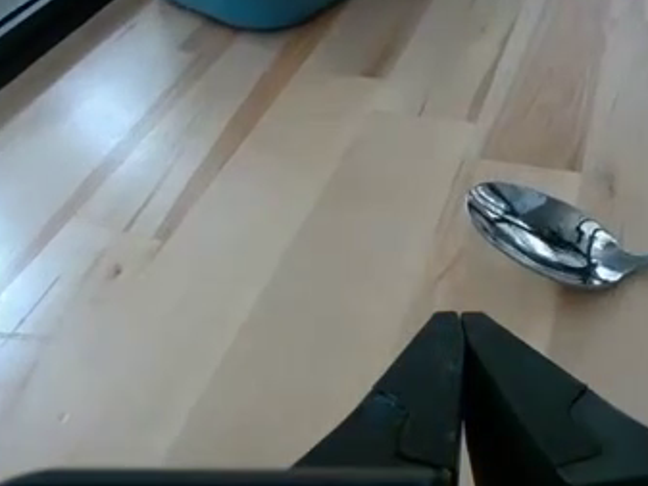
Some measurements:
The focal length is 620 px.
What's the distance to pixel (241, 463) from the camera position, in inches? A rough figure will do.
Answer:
7 in
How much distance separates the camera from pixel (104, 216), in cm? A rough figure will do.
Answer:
25 cm
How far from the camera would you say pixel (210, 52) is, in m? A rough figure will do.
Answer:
0.32 m
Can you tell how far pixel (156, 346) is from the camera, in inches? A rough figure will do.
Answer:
8 in
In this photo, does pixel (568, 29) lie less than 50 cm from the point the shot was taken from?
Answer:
Yes
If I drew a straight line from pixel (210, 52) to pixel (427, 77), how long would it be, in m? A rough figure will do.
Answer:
0.11 m
